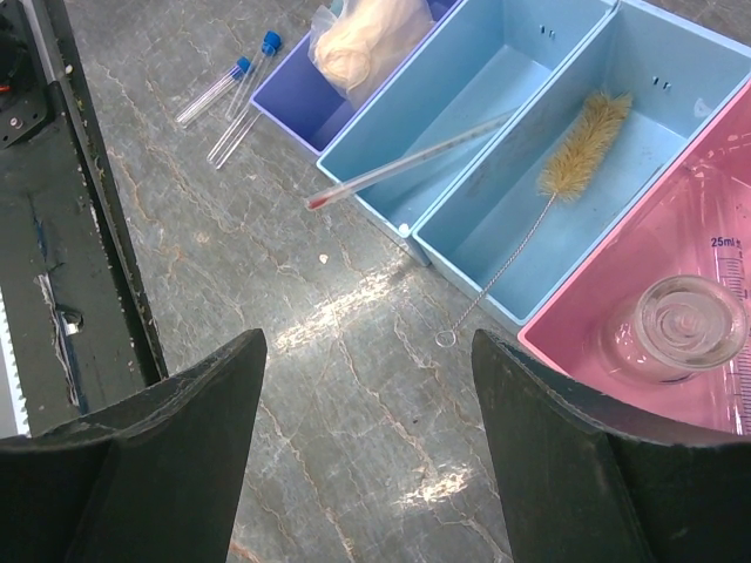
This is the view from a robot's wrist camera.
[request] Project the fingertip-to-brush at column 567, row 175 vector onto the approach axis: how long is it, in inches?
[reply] 4.9
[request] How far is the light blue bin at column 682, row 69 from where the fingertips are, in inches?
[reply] 9.1
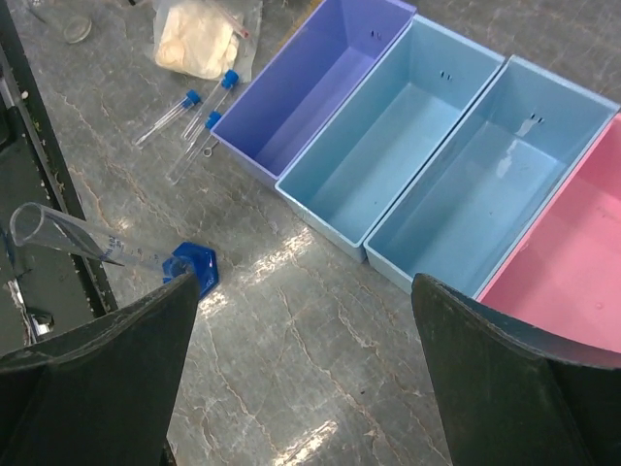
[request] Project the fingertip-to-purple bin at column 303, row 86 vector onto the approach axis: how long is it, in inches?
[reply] 9.9
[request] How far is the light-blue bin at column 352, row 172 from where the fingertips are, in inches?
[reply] 8.0
